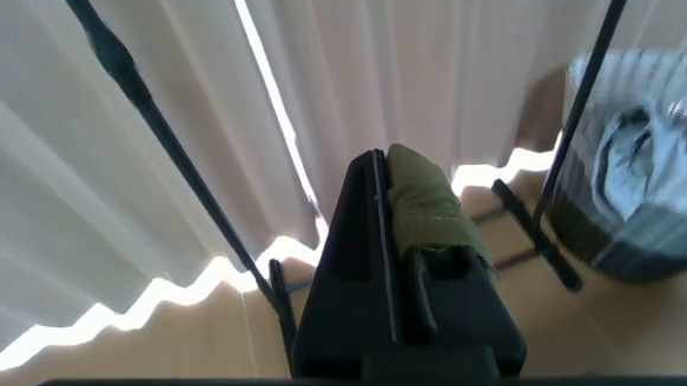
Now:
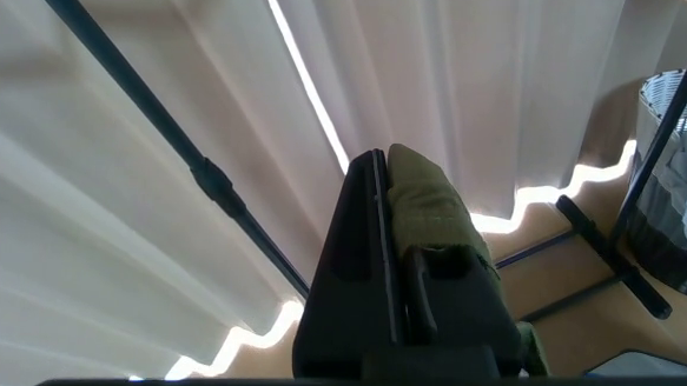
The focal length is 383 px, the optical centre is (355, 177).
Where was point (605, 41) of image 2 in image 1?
[536, 12]
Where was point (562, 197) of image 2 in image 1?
[498, 180]
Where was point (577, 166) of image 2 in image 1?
[515, 150]
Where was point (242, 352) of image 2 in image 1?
[163, 307]
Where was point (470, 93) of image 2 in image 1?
[406, 43]
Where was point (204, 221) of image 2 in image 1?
[124, 144]
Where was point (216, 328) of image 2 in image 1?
[136, 279]
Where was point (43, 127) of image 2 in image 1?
out of view
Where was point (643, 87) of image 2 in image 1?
[570, 68]
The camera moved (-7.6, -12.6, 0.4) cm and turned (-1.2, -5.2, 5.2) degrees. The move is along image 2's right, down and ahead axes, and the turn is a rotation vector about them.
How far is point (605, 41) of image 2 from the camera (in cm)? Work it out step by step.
Same point in image 1: (536, 12)
Lens distortion: small
Without the rotation = (536, 12) rotated by (1.2, 5.2, -5.2) degrees = (565, -24)
Parallax in y = -24 - 41 = -65 px
Pixels from centre = -24 - 177 = -201 px
Depth = (focal length * move down - pixels from centre * move ahead) / parallax = (383 * (-12.6) - (-201) * 0.4) / (-65) = (-4825.8 - (-80.4)) / (-65) = -4745.4 / (-65) = 73.0 cm
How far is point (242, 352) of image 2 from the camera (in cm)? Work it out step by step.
Same point in image 1: (163, 307)
Lens distortion: small
Without the rotation = (163, 307) rotated by (1.2, 5.2, -5.2) degrees = (217, 308)
Parallax in y = 308 - 352 = -44 px
Pixels from centre = 308 - 177 = 131 px
Depth = (focal length * move down - pixels from centre * move ahead) / parallax = (383 * (-12.6) - 131 * 0.4) / (-44) = (-4825.8 - 52.4) / (-44) = -4878.2 / (-44) = 110.9 cm
